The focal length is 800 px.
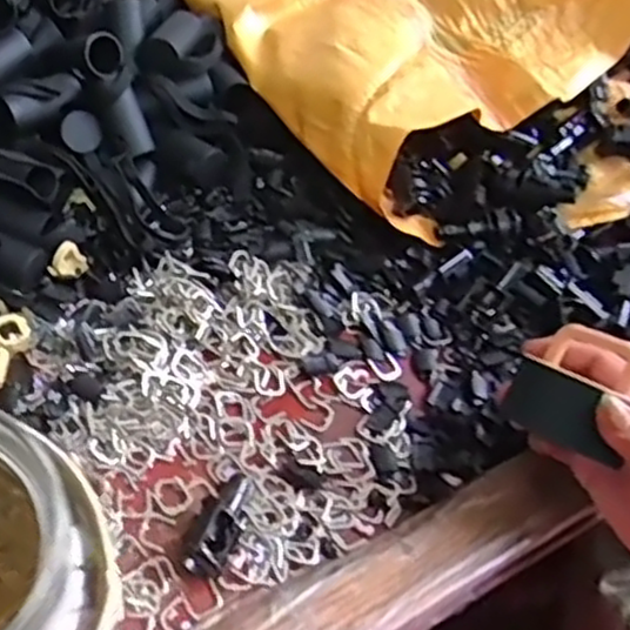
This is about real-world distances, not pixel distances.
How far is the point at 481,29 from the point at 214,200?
0.263 metres

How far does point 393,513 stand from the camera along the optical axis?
0.482 m

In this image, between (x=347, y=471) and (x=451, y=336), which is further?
(x=451, y=336)

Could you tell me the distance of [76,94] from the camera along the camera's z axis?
1.749 ft

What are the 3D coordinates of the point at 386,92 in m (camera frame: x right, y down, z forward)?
(0.046, -0.151, 0.543)

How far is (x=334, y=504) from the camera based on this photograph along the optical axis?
0.475 meters

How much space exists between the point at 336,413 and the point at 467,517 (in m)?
0.092

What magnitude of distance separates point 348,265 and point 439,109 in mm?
119

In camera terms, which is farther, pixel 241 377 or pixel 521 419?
pixel 241 377

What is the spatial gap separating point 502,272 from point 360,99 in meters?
0.152

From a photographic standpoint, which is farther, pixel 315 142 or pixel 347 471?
pixel 315 142

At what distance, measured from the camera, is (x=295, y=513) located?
465mm

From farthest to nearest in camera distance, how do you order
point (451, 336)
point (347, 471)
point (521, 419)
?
1. point (451, 336)
2. point (347, 471)
3. point (521, 419)

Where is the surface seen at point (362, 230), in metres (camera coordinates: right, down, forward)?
(0.031, -0.060, 0.572)

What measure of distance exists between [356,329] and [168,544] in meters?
0.190

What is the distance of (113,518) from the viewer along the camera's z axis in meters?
0.441

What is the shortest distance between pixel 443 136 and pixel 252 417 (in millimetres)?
270

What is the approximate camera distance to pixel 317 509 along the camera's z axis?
0.470 meters

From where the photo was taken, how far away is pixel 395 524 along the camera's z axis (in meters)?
0.478

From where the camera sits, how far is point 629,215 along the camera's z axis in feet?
2.093

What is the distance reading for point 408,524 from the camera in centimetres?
46.6

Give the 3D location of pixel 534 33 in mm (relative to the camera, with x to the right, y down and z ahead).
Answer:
(169, -224, 652)

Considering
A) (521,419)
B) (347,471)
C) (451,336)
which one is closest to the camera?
(521,419)
